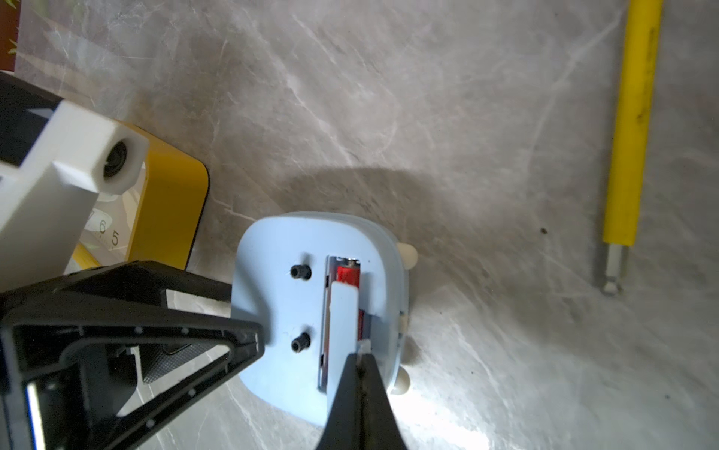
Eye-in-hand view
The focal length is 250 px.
Using depth, how far is point column 306, row 299 from point column 442, row 19? (Unit: centimetres)
Answer: 15.3
Could you tell me how far apart point column 353, row 262 and point column 454, row 94 really are? (Unit: centimetres)
Answer: 9.7
How far off is point column 566, row 187 from whoever took this picture? (Unit: centimetres)
Answer: 11.2
If you measured from the camera, would point column 353, row 262 or point column 454, row 94 be closer?
Answer: point column 353, row 262
Measured from the camera, is point column 306, row 299 farther than point column 237, row 429?
Answer: Nope
What's the spatial distance between point column 566, row 187 and point column 145, row 220? (Unit: centimetres)
Answer: 24.8
Is point column 145, row 220 nearer to the camera than point column 442, row 19, or the other way round?
Answer: point column 442, row 19
